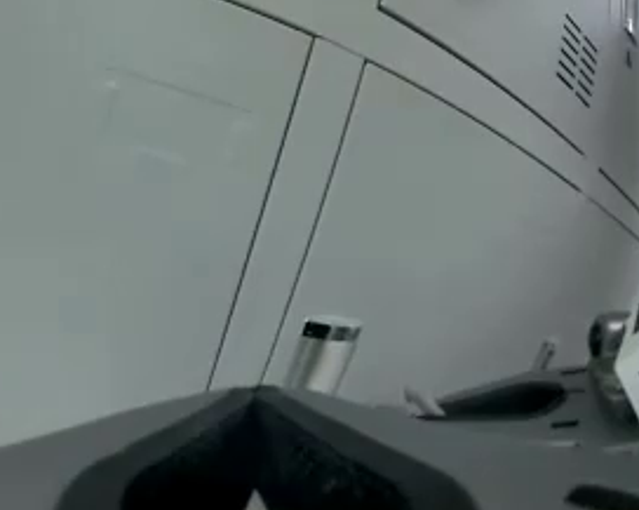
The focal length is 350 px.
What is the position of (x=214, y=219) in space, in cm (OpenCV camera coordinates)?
(-4.9, -1.6, 16.1)

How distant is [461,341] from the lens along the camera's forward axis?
279 millimetres

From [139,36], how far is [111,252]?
3.89 inches

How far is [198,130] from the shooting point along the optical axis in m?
0.145

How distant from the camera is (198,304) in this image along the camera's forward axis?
0.560 ft

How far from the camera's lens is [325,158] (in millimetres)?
178

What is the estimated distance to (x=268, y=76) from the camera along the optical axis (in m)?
0.152

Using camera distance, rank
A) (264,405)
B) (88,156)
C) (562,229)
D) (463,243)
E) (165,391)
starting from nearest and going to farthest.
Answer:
(264,405) → (88,156) → (165,391) → (463,243) → (562,229)

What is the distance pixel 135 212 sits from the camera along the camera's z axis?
14.3 centimetres

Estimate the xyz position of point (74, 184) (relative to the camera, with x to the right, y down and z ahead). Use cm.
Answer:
(-10.5, -2.9, 12.7)

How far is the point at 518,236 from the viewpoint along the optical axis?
27.3cm

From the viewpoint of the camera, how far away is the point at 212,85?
0.142 m

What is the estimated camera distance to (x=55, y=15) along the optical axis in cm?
10.1

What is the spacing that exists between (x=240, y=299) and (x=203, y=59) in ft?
0.392

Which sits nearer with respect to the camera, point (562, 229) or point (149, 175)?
point (149, 175)

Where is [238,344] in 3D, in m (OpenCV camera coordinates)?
(-0.043, 0.050, 0.188)

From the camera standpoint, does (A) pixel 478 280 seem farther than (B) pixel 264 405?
Yes

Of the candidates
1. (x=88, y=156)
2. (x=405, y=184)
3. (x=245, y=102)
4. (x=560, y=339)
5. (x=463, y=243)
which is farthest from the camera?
(x=560, y=339)

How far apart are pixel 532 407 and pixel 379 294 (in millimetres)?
113

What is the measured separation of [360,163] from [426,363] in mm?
163

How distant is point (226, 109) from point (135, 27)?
0.055m

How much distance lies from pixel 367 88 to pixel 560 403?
192 mm

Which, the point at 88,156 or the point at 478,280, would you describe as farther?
the point at 478,280
